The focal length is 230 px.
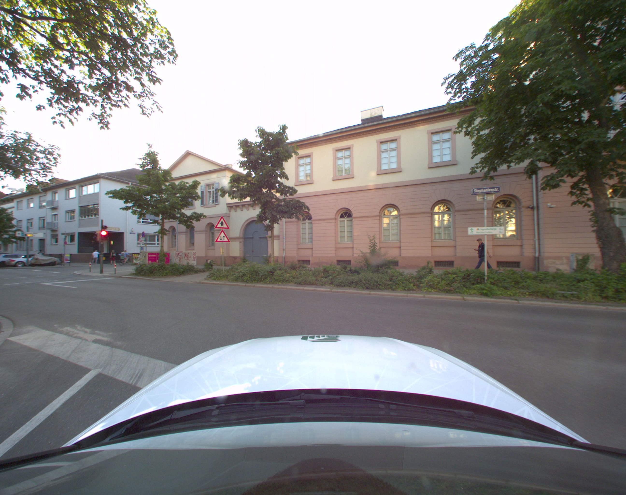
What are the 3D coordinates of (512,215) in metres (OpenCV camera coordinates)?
(10.81, -1.67, 12.98)

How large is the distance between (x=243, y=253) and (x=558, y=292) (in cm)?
1928

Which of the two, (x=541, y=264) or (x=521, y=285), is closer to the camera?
(x=521, y=285)

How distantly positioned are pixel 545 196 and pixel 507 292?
7.68m

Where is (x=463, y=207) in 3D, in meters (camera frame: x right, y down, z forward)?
(8.38, -2.21, 13.47)

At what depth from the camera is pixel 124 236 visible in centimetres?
3094

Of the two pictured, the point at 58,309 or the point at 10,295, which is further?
the point at 10,295

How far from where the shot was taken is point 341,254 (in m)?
16.6

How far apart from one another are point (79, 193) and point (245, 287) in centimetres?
3604

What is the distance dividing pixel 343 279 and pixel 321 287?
1.03 meters

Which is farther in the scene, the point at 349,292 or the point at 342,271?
the point at 342,271

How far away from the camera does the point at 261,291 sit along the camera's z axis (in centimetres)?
937

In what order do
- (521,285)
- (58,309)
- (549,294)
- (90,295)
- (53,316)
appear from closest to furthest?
(53,316)
(58,309)
(549,294)
(521,285)
(90,295)

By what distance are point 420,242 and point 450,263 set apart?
2035 millimetres

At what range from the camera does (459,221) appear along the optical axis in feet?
44.5

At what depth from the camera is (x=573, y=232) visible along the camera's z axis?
36.6 ft

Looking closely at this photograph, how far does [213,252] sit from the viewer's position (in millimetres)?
21558

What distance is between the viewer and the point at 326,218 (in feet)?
55.1

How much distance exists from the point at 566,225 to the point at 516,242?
6.68 ft

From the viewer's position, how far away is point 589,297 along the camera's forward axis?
6816 mm

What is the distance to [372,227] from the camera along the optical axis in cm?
1556

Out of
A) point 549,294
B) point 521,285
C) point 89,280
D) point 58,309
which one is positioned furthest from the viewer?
point 89,280

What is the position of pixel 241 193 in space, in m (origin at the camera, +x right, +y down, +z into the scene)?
(-3.55, -2.45, 10.99)
